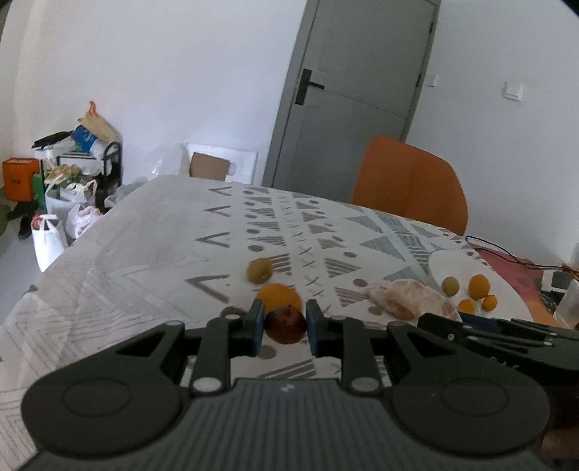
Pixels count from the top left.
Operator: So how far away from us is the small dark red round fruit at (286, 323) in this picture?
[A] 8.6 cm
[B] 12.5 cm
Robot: [B]
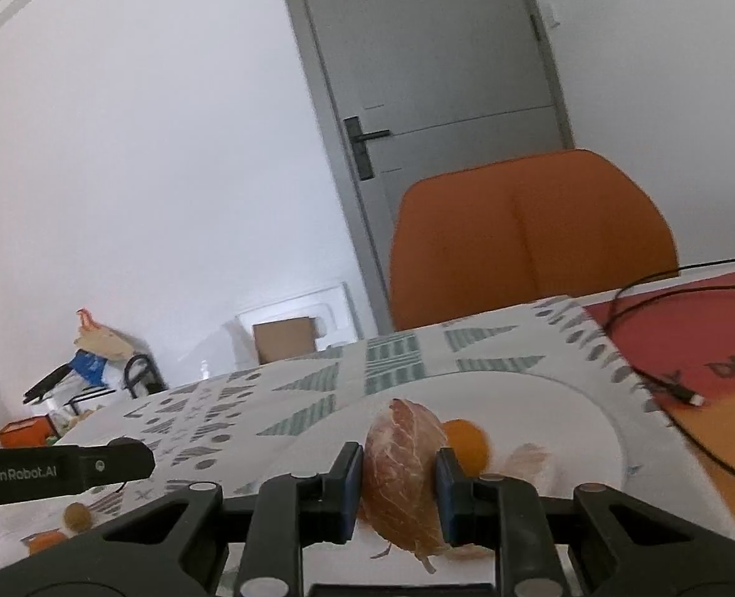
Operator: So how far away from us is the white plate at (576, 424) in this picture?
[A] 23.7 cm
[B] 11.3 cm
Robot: [A]
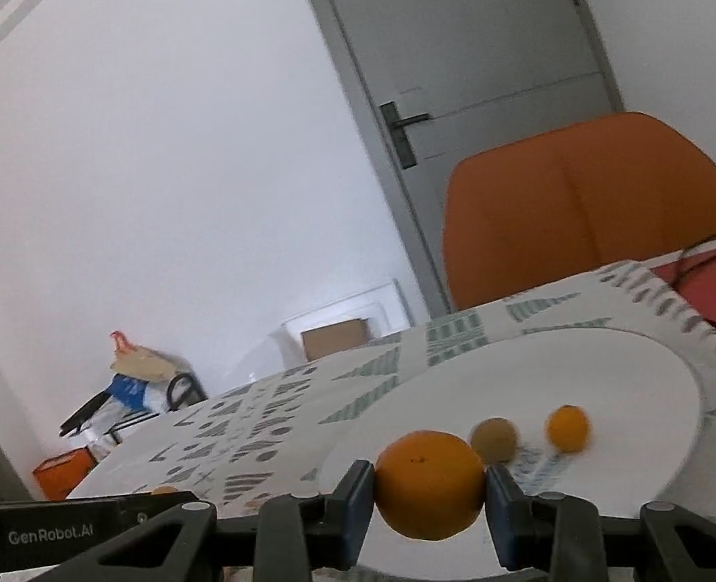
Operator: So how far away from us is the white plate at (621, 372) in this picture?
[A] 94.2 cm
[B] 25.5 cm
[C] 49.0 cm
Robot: [B]
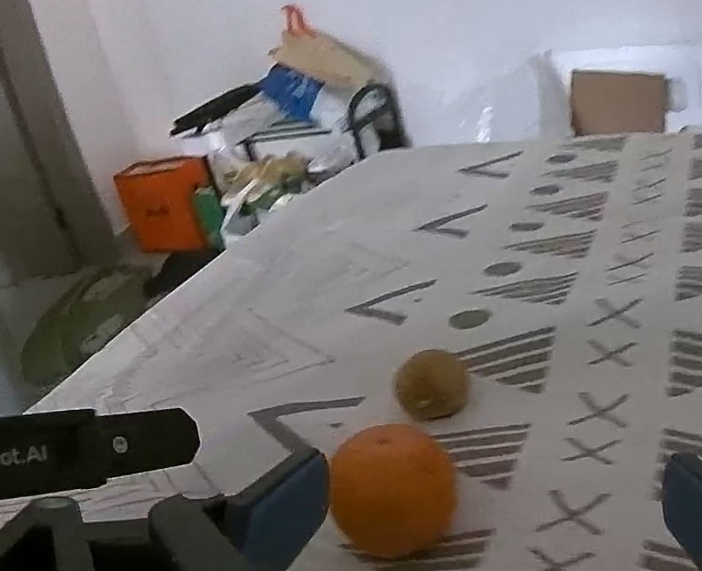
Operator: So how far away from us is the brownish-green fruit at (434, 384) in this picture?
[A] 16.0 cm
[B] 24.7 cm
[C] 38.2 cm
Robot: [B]
